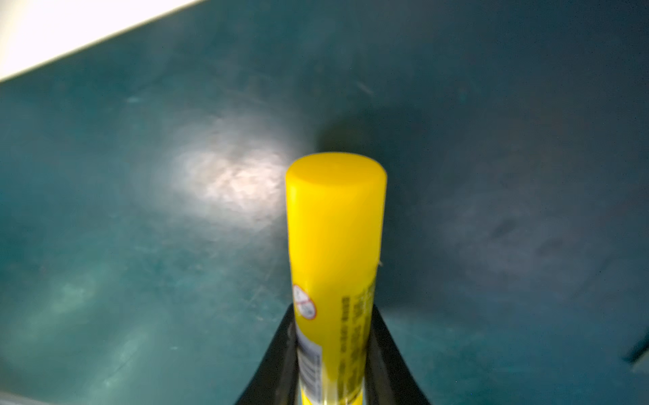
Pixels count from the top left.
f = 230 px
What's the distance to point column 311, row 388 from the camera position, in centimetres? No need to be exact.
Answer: Somewhere near 8 centimetres.
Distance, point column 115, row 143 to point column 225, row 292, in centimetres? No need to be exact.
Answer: About 7 centimetres, straight-line.
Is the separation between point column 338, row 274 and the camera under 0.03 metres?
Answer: no
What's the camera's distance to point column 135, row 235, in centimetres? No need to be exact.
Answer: Its depth is about 9 centimetres.
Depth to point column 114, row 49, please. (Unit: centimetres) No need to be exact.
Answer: I'd say 7 centimetres.
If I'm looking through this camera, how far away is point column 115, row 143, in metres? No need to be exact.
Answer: About 0.08 metres from the camera.
